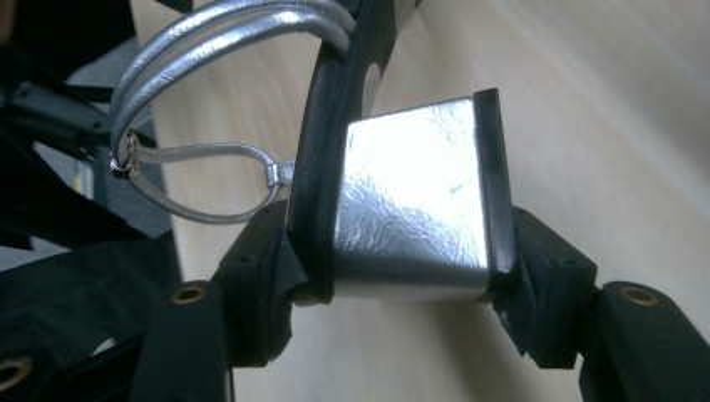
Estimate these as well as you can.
### Would you say point x=655, y=231 is behind point x=265, y=223, depth-wise, from the camera's view?
yep

### What's the depth of point x=260, y=91 in this frame? Tell me briefly.
About 0.198 meters.

### How far into the scene is point x=260, y=143, counting from the camera? Tell me briefly.
Close to 0.186 meters.

### Which of point x=243, y=350 or point x=590, y=108 is the shorter distance from the camera? Tell me briefly.
point x=243, y=350

### Report the depth value at point x=585, y=17. Tell me briefly.
About 0.152 meters from the camera.

